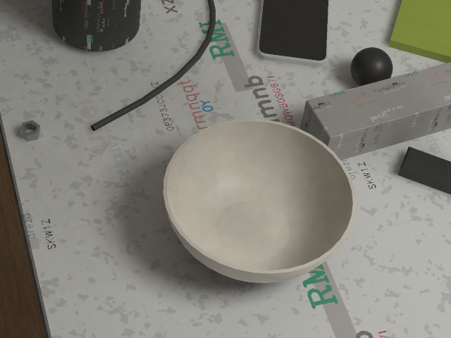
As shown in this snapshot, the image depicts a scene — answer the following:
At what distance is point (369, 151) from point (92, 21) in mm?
280

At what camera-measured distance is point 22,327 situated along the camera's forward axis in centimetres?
189.3

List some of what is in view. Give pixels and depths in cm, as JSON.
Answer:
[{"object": "bowl", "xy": [258, 200], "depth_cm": 92.2}]

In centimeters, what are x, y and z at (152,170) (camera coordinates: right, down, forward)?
(-6.4, 0.1, 93.7)

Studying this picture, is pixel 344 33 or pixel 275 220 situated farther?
pixel 344 33

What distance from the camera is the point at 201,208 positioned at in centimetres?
90.4

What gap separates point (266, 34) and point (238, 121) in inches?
6.64

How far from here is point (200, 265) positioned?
879 millimetres

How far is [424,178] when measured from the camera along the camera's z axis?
94.7 centimetres

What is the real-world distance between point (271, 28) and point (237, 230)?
0.805 feet

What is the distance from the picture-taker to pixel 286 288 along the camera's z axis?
87.3cm

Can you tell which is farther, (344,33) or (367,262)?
(344,33)

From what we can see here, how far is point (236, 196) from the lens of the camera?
921 millimetres

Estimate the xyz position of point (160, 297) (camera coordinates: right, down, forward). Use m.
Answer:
(-0.052, 0.103, 0.856)

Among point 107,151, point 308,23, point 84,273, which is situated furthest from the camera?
point 308,23

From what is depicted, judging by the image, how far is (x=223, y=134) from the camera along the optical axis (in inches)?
35.76

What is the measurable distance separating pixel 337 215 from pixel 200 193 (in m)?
0.12

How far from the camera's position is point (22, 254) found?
6.525 ft
